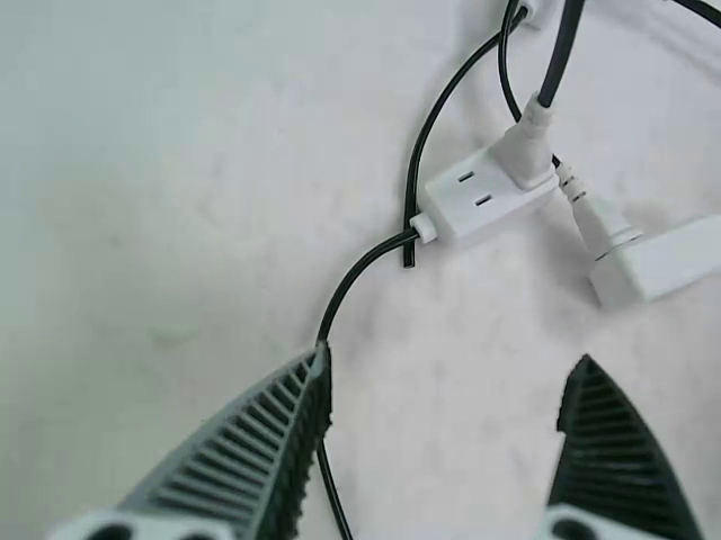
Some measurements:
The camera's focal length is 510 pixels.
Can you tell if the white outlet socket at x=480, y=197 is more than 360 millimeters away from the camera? no
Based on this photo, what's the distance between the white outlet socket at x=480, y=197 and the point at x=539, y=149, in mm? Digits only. 26
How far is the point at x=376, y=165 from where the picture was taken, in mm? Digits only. 219
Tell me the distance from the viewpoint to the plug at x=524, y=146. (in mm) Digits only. 174
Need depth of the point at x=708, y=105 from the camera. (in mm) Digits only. 215
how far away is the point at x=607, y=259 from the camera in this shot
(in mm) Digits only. 179
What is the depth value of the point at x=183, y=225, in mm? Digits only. 216
